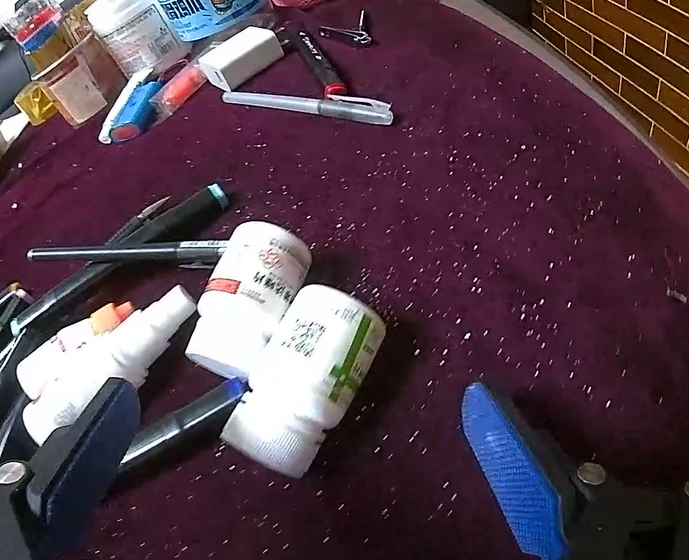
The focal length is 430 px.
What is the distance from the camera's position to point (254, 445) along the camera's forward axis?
11.8 centimetres

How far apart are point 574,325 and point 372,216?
0.328ft

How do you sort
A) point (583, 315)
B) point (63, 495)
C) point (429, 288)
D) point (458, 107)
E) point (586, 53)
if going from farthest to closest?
point (586, 53) > point (458, 107) > point (429, 288) > point (583, 315) > point (63, 495)

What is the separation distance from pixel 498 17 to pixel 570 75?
0.110 m

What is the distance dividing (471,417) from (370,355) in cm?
4.0

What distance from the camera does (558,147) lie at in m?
0.163

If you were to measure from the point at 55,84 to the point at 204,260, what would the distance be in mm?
319

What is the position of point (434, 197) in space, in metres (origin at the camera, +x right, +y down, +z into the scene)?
(0.041, -0.037, 0.189)

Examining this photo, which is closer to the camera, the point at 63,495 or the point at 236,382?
the point at 63,495

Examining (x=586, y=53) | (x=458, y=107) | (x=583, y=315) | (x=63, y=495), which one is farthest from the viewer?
(x=586, y=53)

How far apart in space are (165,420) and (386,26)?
293mm

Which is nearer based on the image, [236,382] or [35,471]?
[35,471]

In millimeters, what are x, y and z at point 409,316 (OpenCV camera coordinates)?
(25, 14, 161)

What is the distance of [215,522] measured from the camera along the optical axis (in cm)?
13.2

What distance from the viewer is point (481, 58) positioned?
203 millimetres

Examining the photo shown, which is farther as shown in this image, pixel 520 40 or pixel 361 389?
pixel 520 40

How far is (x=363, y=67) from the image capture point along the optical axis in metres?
0.269

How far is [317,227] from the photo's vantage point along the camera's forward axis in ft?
0.651

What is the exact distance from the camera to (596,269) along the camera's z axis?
142 millimetres

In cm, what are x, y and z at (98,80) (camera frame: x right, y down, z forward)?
(-24.7, -20.5, 35.1)

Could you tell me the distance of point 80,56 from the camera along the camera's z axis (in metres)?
0.326

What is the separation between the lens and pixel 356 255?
18.5cm

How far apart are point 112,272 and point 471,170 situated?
0.655ft
